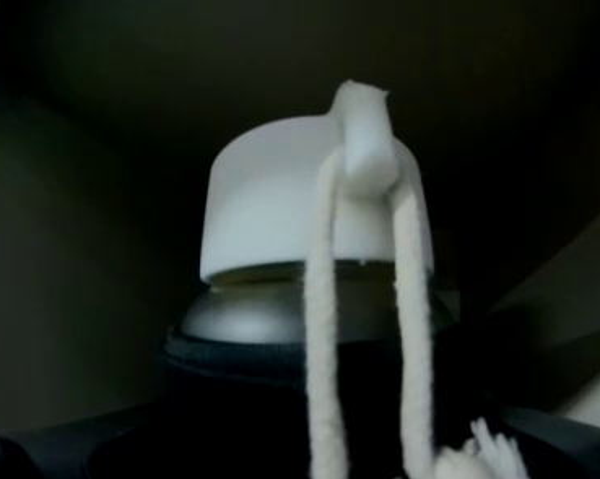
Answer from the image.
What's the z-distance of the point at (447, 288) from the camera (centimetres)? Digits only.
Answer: 30.9
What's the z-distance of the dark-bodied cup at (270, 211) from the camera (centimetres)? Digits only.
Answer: 7.8
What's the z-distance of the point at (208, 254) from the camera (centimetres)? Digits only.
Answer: 8.9
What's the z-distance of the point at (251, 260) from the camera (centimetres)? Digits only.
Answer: 7.5
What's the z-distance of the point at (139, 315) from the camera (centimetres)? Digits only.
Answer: 15.5
